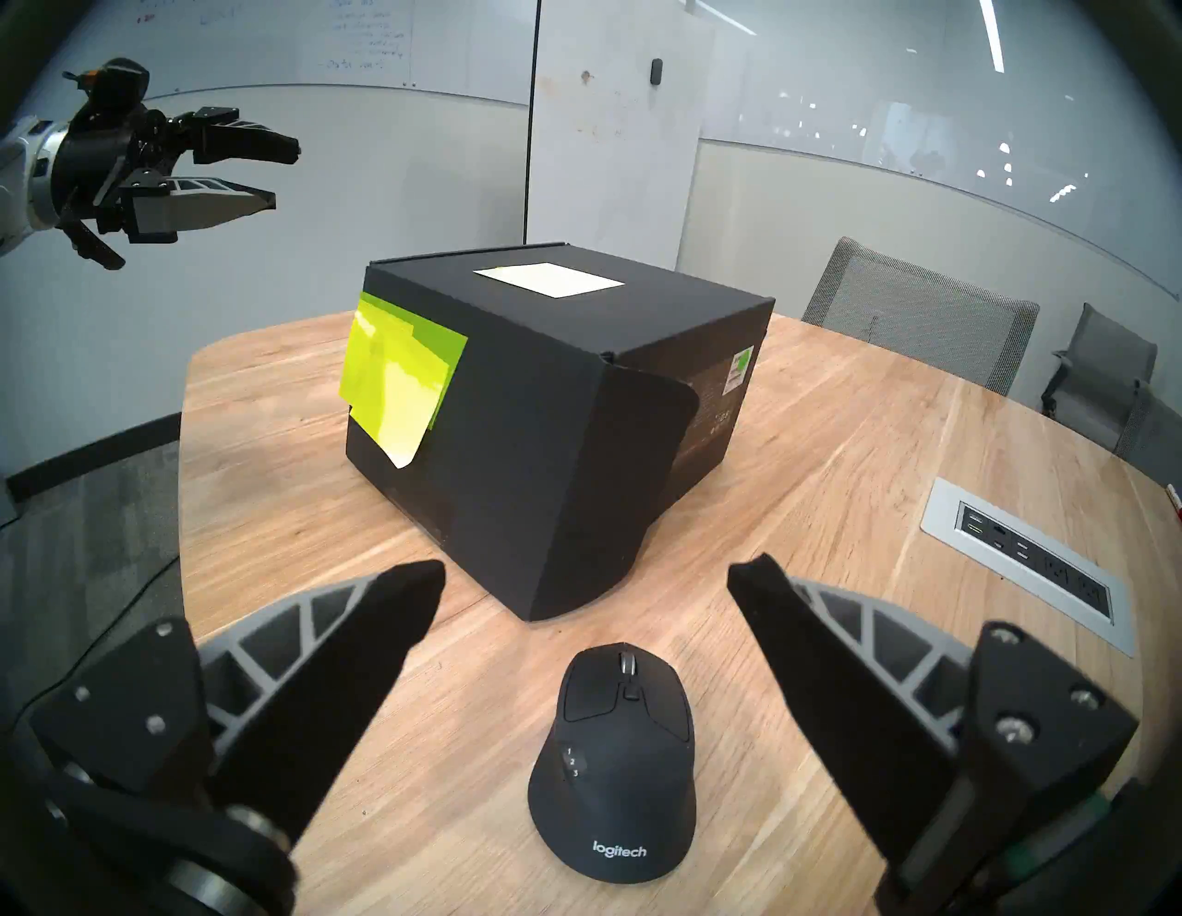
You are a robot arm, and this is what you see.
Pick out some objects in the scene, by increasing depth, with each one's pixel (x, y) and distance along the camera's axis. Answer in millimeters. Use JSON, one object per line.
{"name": "black computer mouse", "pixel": [611, 792], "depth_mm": 152}
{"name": "black cardboard box", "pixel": [588, 392], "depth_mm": 201}
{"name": "yellow sticky note", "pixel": [393, 384], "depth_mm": 288}
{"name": "gray mesh chair", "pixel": [979, 336], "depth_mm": 767}
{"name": "whiteboard", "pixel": [618, 109], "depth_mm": 1970}

